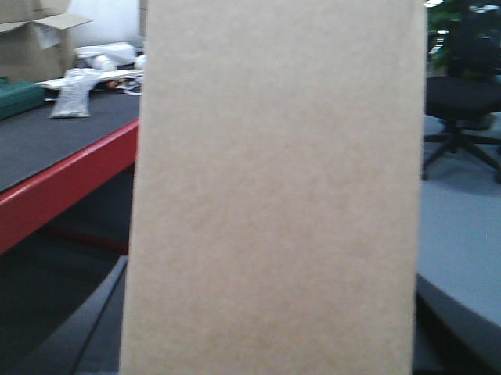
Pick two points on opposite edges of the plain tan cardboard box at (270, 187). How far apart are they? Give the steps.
Actual size ~ 5.3 cm
Endpoints: (135, 182), (418, 193)
Apparent size = sqrt((418 - 135)**2 + (193 - 182)**2) = 283 px
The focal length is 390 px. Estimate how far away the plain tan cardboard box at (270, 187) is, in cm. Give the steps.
Distance from the camera = focal length * actual size / apparent size = 390 * 5.3 / 283 = 7.3 cm
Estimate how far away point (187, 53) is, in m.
0.075
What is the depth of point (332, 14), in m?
0.074
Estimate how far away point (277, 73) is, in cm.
7.4
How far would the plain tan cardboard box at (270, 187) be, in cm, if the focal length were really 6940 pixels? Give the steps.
Distance from the camera = focal length * actual size / apparent size = 6940 * 5.3 / 283 = 130.0 cm
